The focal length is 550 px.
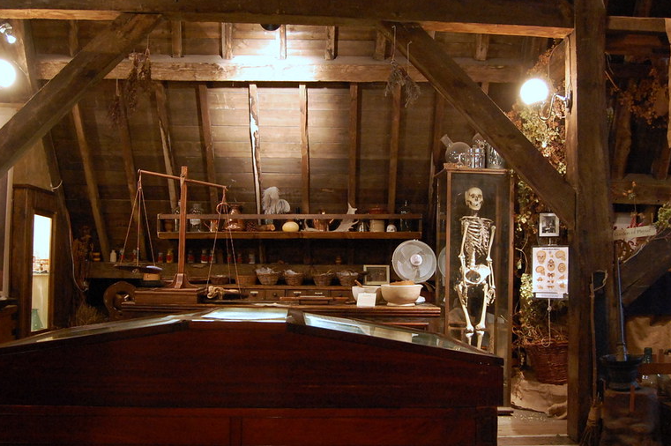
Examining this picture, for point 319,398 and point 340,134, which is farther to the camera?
point 340,134

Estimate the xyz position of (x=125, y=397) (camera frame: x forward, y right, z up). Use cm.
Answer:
(223, -85, -71)

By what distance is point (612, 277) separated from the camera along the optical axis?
424 centimetres

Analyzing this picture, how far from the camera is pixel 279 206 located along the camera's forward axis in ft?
23.6

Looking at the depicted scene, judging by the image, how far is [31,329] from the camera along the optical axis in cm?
691

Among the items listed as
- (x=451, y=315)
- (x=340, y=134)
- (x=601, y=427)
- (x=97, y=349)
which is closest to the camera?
(x=97, y=349)

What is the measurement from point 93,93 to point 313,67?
263 cm

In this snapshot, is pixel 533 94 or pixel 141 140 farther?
pixel 141 140

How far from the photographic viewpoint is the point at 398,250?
610cm

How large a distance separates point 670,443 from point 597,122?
8.12 feet

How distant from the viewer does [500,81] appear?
6.59 metres

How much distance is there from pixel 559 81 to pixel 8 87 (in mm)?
5996

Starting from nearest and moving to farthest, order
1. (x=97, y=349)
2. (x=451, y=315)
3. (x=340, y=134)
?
(x=97, y=349) < (x=451, y=315) < (x=340, y=134)

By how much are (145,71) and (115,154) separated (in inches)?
87.8

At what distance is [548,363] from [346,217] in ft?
9.47

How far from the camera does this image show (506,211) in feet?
18.3

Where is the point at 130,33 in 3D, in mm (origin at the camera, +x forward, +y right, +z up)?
(4447, -1630, 1506)

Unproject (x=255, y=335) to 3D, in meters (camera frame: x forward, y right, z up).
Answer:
(2.23, -0.33, -0.46)

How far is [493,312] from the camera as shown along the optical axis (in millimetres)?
5568

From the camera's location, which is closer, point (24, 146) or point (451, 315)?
point (24, 146)

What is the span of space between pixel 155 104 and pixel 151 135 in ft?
1.32

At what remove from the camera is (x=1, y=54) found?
5.86 m

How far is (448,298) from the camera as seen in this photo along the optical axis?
5.46 meters
